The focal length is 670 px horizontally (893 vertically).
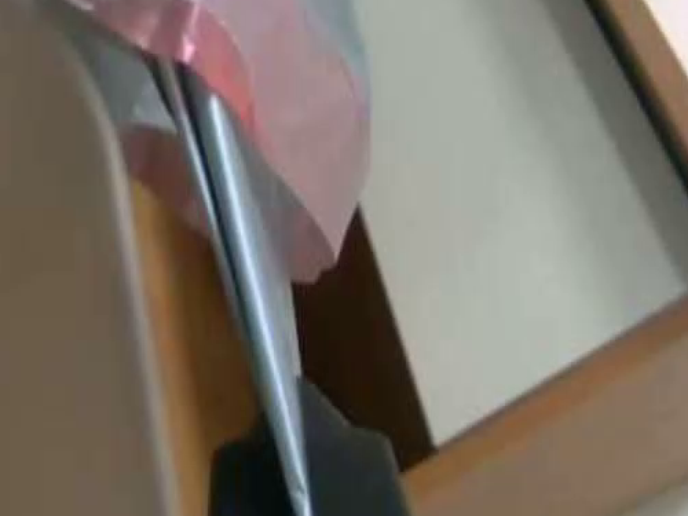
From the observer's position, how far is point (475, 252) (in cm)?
39.5

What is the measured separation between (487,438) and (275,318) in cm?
27.8

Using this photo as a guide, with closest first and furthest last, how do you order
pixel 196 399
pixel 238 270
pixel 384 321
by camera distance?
pixel 238 270
pixel 384 321
pixel 196 399

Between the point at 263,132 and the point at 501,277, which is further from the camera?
the point at 501,277

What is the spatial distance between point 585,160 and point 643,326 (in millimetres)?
71

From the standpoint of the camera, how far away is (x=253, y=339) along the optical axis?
4.41 inches

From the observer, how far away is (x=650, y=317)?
13.58 inches

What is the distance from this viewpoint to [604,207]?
0.364 metres

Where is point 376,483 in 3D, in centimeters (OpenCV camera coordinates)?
(0.5, 2.9, 11.5)

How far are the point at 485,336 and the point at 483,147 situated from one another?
0.272ft

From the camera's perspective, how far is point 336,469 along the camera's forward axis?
115 millimetres

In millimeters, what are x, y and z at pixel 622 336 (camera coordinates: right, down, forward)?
(134, 30, 349)

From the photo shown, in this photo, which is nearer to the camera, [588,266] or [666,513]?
[588,266]

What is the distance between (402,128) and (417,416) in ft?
0.444

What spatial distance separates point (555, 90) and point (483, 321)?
0.330 feet

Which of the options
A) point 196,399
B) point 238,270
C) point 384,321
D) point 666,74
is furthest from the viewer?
point 196,399

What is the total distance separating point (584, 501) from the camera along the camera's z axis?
21.22 inches

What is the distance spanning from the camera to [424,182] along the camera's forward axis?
16.59 inches

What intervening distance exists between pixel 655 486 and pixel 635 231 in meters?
0.304

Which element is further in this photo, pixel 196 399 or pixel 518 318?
pixel 196 399

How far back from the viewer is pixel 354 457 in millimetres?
119

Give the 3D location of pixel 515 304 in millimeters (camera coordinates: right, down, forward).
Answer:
(90, 20, 377)

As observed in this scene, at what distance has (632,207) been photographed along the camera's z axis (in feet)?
1.172
